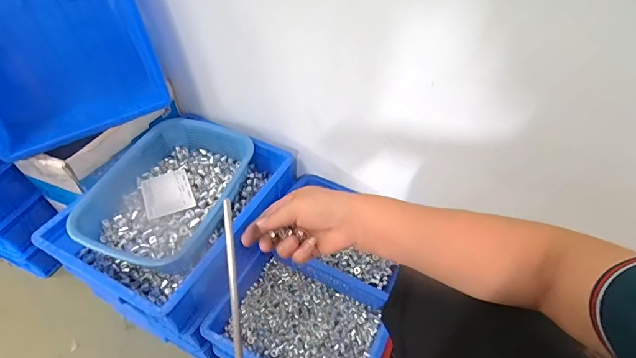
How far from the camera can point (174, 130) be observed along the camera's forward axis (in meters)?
0.839

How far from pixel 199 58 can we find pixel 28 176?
43.0 centimetres

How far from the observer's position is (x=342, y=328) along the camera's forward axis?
0.722 meters

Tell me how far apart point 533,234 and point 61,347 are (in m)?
0.970

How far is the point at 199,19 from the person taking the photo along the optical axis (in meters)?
0.703

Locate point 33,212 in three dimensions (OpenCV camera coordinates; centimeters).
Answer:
(-66.1, 7.7, 87.7)

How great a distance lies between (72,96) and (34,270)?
47.1cm

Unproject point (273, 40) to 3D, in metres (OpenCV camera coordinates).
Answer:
(-0.081, -0.252, 0.684)

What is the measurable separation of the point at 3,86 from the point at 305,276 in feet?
2.180

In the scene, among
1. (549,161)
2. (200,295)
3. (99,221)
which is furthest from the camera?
(549,161)

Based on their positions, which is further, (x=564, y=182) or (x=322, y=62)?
(x=564, y=182)

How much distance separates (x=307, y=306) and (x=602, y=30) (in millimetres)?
670

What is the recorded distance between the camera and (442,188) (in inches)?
31.21

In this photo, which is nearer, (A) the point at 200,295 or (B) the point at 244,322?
(A) the point at 200,295

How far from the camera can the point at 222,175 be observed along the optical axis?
81.6 cm

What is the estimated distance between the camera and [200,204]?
753 mm

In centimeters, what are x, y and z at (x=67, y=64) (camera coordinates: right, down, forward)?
(-48.4, -22.1, 73.0)

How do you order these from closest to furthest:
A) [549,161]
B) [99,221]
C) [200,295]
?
[200,295]
[99,221]
[549,161]

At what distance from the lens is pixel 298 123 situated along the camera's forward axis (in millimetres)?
797

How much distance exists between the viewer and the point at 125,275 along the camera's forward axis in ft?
2.288

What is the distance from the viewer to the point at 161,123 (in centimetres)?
82.3

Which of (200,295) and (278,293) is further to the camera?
(278,293)

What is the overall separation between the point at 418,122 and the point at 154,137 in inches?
22.31
